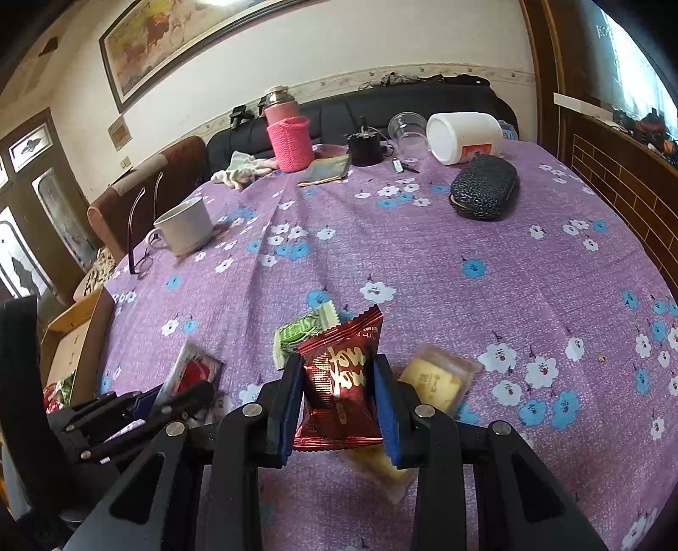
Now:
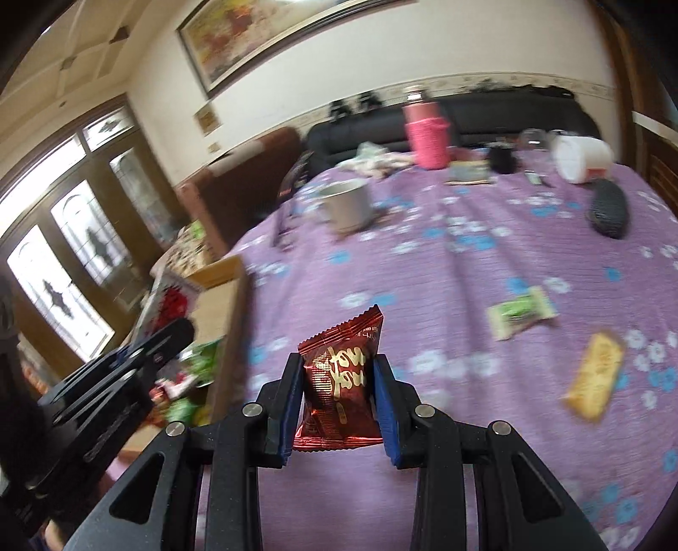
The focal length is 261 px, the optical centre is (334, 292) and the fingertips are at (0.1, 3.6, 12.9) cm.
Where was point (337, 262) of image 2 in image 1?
[170, 287]
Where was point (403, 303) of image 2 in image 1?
[201, 328]
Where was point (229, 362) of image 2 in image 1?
[79, 393]
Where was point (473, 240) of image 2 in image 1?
[289, 249]
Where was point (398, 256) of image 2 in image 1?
[215, 276]
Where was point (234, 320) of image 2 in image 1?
[85, 355]
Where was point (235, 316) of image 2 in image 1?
[87, 351]
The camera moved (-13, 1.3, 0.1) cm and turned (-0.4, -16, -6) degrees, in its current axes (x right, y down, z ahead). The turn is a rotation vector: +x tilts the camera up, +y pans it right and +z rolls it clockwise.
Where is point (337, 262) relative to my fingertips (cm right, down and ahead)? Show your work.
Match in image 1: (170, 287)
Lens distortion: too large to triangulate
Estimated depth ≈ 34.2 cm
Right of the camera = (x − centre x) × depth / focal length = (337 − 334) × 34.2 / 261 = 0.4 cm
Down from the camera = (y − centre y) × depth / focal length = (262 − 292) × 34.2 / 261 = -3.9 cm
From the fingertips = (right, down, depth) − fingertips = (0.4, -3.9, 34.2) − (0.1, 3.6, 12.9) = (0.3, -7.5, 21.3) cm
Between the fingers? no
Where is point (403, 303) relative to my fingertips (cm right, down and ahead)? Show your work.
Match in image 1: (201, 328)
Lens distortion: too large to triangulate
Estimated depth ≈ 24.9 cm
Right of the camera = (x − centre x) × depth / focal length = (403 − 334) × 24.9 / 261 = 6.6 cm
Down from the camera = (y − centre y) × depth / focal length = (303 − 292) × 24.9 / 261 = 1.0 cm
From the fingertips = (right, down, depth) − fingertips = (6.6, 1.0, 24.9) − (0.1, 3.6, 12.9) = (6.5, -2.6, 12.0) cm
Between the fingers? no
